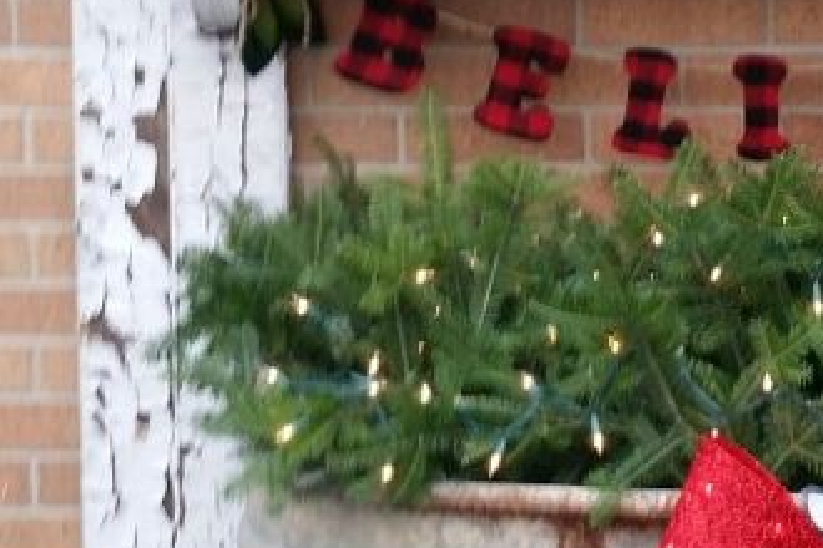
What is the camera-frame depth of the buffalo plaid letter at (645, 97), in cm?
341.2
